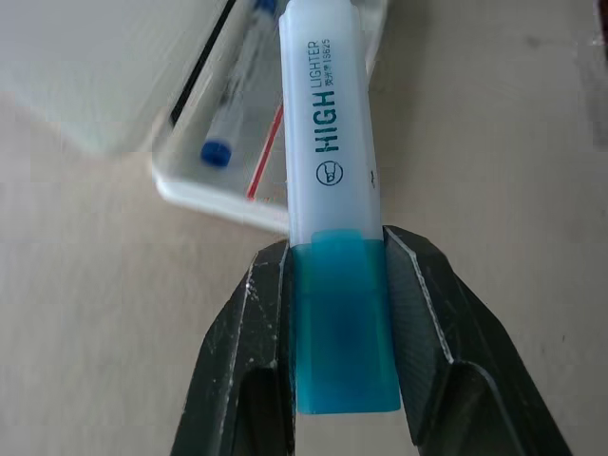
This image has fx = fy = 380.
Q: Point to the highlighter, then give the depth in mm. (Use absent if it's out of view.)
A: (x=329, y=142), 101 mm
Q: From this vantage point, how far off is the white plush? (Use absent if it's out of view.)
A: absent
